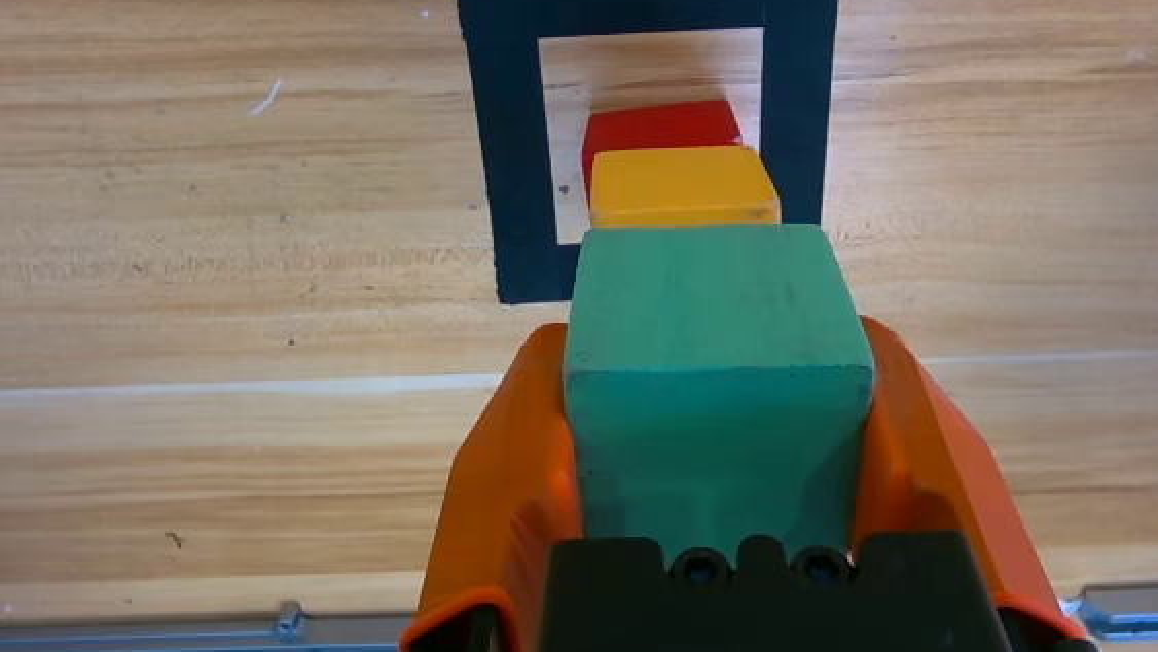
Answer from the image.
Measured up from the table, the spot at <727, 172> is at 6.4cm.
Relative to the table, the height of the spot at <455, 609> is 17.0cm.
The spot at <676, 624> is 18.1cm above the table.
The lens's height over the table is 23.1cm.
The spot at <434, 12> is 0.0cm above the table.
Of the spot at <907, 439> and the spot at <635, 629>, the spot at <907, 439> is lower.
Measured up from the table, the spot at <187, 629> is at 0.0cm.
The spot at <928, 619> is 18.2cm above the table.
